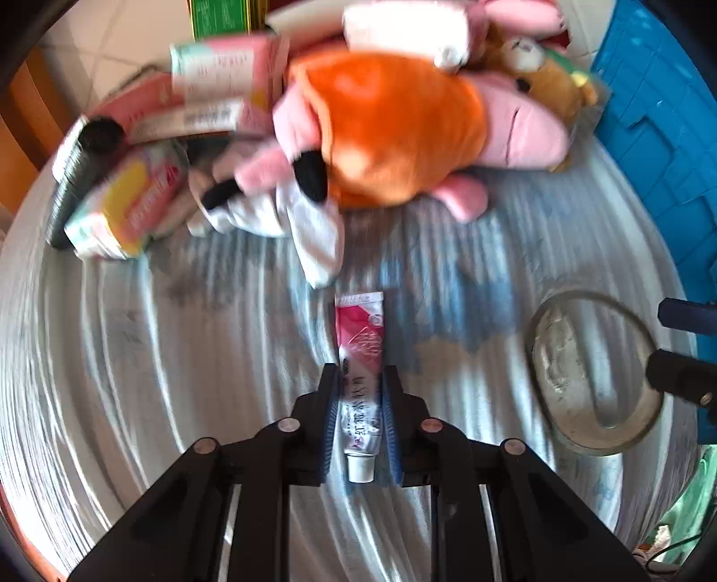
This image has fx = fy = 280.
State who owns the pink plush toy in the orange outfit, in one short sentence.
I can't tell who owns it from the photo.
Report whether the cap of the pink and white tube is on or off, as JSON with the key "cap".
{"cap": "on"}
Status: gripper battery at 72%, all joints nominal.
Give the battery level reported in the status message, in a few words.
72%
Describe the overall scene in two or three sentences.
A black two-fingered gripper reaches over a shiny, streaky grey surface, with a small pink and white tube between its fingers. Plush toys and several small packages are piled at the far side. A round, ring-shaped object lies to the right, near a bright blue textured plastic item.
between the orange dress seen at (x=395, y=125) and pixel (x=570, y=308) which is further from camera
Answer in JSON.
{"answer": "pixel (x=570, y=308)"}
